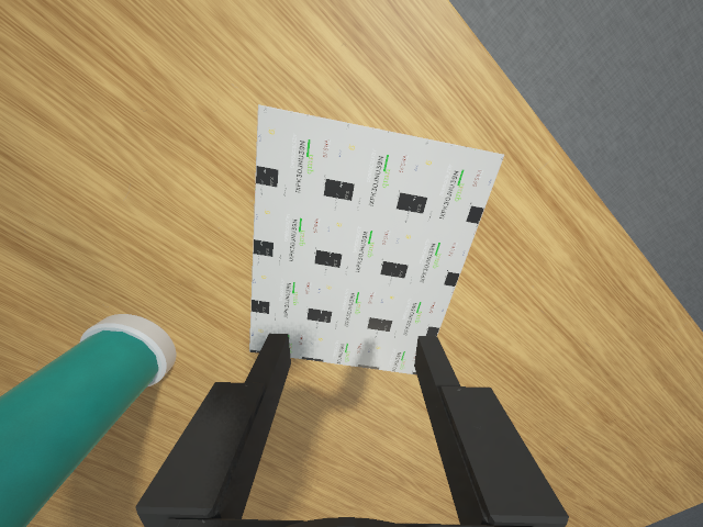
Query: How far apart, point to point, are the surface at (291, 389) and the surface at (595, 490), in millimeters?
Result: approx 509 mm
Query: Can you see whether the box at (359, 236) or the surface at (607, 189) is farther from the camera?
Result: The surface at (607, 189), by depth.
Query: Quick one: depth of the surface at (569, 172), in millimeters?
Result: It's 223 mm away.
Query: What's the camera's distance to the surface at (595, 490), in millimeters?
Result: Approximately 401 mm.
